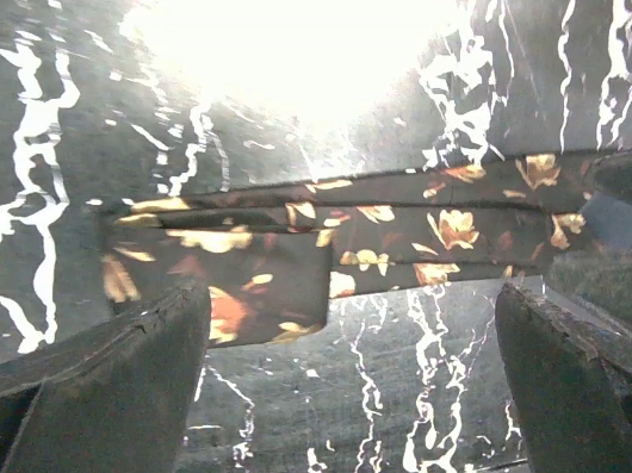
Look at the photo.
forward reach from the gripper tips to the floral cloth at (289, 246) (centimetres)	6.4
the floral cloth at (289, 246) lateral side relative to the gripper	left
